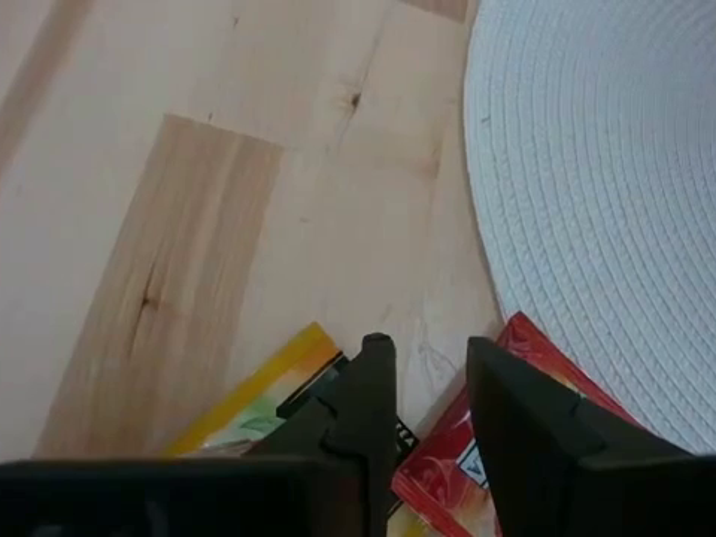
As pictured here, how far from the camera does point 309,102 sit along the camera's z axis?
0.525ft

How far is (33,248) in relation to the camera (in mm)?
129

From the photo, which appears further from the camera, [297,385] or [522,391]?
[297,385]

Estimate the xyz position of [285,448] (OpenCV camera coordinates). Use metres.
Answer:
(-0.009, 0.022, 0.061)

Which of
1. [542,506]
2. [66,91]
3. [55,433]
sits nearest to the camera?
[542,506]

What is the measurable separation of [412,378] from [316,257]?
0.044 metres

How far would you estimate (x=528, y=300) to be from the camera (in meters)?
0.151

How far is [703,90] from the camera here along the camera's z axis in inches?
7.73

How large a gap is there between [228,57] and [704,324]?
18.4 cm

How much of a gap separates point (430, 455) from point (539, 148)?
0.367 ft

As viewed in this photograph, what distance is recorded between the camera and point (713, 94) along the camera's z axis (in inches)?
7.74

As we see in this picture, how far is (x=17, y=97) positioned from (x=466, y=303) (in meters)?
0.142

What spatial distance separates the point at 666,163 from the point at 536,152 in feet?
0.184

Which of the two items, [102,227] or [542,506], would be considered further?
[102,227]

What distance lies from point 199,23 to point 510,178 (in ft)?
0.379

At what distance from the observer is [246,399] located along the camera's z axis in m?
0.126

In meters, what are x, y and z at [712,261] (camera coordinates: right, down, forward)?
(0.130, -0.002, 0.169)

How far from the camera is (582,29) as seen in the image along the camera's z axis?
0.193 m

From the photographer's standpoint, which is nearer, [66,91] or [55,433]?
[55,433]

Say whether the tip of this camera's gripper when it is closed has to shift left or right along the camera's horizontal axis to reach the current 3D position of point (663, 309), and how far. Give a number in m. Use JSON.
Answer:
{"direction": "right", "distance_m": 0.087}

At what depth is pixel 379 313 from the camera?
0.462 ft

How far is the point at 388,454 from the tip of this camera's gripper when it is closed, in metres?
0.031

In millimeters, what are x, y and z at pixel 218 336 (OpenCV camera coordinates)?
(-37, 18, 131)

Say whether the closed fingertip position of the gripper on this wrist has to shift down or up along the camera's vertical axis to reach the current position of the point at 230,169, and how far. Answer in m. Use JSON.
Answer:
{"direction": "up", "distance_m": 0.048}

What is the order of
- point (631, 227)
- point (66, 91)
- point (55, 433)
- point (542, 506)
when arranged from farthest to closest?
point (631, 227), point (66, 91), point (55, 433), point (542, 506)

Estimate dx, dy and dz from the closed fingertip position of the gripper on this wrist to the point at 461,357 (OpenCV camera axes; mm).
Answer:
(14, 7, 33)

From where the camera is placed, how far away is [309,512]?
3.6cm
